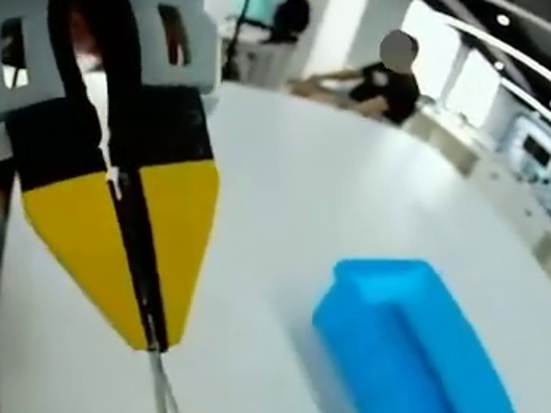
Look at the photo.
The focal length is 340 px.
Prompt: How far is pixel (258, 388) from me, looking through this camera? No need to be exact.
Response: ~19 cm

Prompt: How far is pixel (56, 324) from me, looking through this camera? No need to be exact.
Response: ~17 cm

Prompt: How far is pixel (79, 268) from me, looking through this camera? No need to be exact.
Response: ~7 cm

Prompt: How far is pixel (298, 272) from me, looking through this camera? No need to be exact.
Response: ~30 cm

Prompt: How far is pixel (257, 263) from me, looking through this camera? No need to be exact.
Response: ~28 cm

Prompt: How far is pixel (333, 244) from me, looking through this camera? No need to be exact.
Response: ~36 cm

